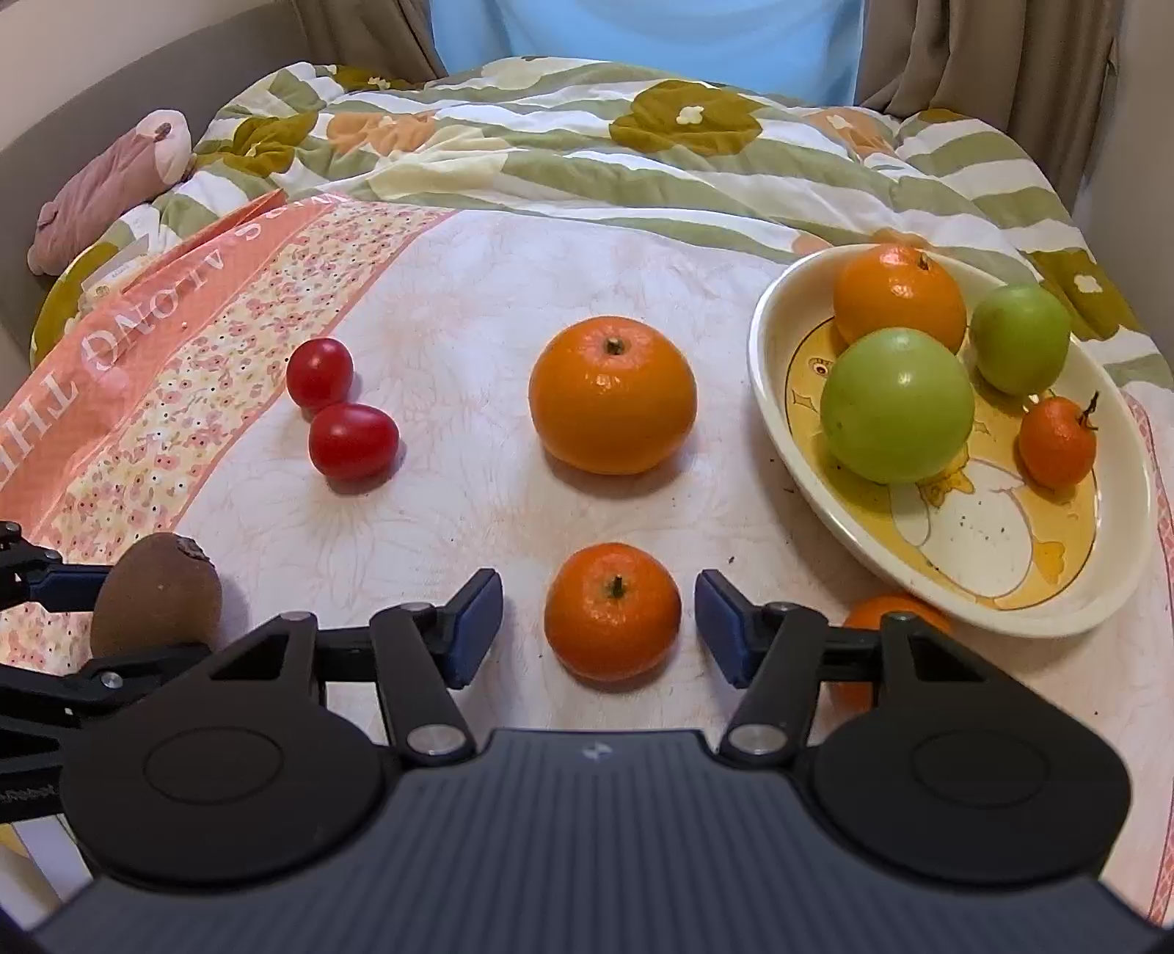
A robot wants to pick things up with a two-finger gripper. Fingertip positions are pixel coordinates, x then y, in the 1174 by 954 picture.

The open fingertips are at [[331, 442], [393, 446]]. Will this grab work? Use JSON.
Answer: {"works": false, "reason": "too_narrow"}

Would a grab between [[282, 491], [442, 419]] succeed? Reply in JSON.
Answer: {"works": true}

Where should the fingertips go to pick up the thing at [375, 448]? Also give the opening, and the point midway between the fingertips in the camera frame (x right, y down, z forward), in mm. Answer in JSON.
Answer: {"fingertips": [[274, 467], [454, 436]], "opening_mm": 79, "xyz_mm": [-92, 0, 200]}

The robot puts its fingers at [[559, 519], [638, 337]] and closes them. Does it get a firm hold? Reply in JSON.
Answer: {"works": true}

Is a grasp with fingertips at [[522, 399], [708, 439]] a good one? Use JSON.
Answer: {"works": true}

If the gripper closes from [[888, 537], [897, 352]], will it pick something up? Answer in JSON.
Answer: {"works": true}

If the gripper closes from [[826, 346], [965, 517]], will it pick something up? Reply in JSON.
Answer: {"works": true}

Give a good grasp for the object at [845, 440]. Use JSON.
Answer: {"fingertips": [[797, 376], [974, 485]]}

